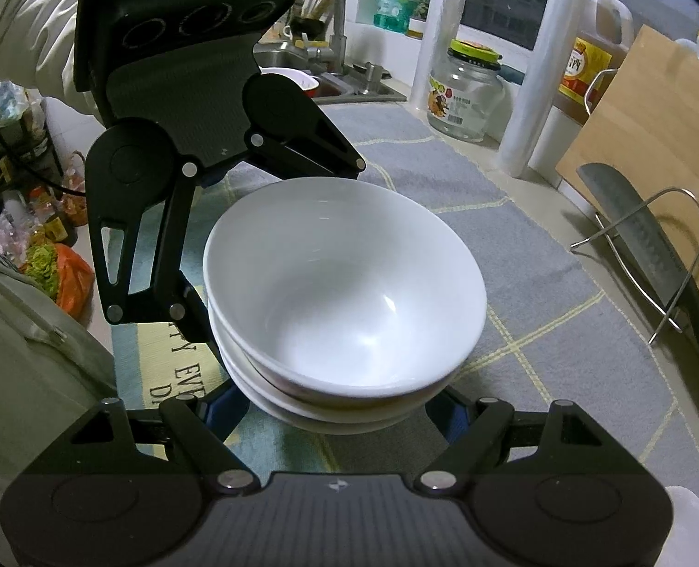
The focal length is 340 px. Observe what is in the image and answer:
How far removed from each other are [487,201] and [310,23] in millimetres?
836

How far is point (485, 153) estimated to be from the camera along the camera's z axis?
17.66 inches

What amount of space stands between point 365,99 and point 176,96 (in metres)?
0.47

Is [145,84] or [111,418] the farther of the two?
[145,84]

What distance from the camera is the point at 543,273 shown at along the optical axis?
287 mm

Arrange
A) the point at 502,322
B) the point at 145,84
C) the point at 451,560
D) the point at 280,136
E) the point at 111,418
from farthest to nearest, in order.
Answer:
1. the point at 502,322
2. the point at 280,136
3. the point at 145,84
4. the point at 111,418
5. the point at 451,560

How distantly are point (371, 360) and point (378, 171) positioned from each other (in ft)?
0.84

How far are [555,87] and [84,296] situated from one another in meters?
1.52

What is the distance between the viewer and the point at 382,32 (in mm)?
632

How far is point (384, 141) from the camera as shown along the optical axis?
0.40 meters

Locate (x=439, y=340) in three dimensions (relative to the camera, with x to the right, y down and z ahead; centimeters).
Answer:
(3.4, 2.1, 12.5)

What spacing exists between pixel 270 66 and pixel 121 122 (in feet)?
3.17

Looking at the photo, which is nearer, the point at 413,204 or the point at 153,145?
the point at 153,145

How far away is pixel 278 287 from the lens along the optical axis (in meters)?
0.14

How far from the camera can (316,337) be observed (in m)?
0.14

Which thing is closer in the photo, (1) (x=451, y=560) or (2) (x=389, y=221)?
(1) (x=451, y=560)

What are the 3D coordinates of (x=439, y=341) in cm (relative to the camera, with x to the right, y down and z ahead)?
(3.4, 2.2, 12.4)

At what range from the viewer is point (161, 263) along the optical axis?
123 mm

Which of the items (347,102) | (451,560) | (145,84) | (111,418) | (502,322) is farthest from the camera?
(347,102)

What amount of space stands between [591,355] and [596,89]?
0.35 m

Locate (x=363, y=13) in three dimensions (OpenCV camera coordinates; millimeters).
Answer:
(40, -683, 667)

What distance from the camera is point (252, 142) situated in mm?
150

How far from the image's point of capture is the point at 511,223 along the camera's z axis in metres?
0.33
